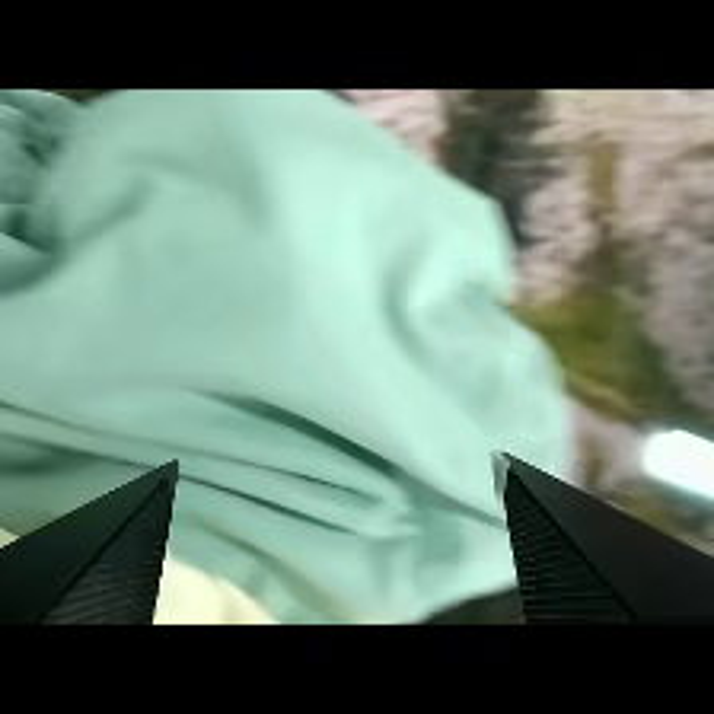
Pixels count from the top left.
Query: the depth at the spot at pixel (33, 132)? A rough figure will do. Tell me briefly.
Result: 285 mm.
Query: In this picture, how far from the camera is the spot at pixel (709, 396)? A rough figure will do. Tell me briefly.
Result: Roughly 462 mm from the viewpoint.
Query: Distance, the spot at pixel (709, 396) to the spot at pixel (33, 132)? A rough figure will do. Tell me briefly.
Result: Approximately 397 mm.
